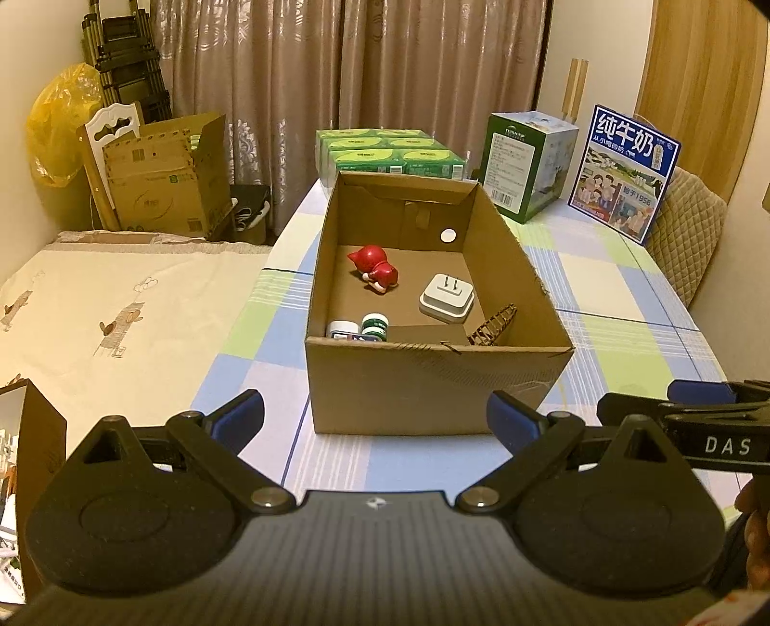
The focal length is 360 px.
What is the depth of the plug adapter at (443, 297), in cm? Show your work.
True span: about 6.6 cm
Endpoints: (424, 290), (471, 308)
Span in pixels = sqrt((471 - 424)^2 + (308 - 290)^2) = 50 px
Depth = focal length * true span / span in pixels = 360 * 6.6 / 50 = 47.5 cm
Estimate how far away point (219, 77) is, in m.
1.364
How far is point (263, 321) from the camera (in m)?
0.439
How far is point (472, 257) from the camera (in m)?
0.524
